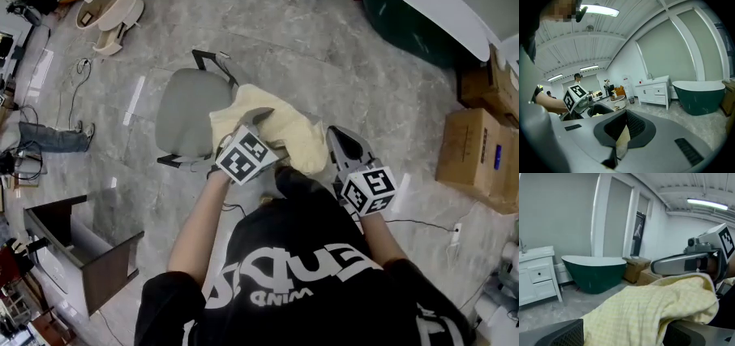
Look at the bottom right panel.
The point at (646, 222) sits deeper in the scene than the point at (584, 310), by 192 centimeters.
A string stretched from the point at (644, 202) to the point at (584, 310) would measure 346 centimeters.
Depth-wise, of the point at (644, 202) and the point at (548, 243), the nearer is the point at (548, 243).
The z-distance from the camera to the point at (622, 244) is 257 centimeters.
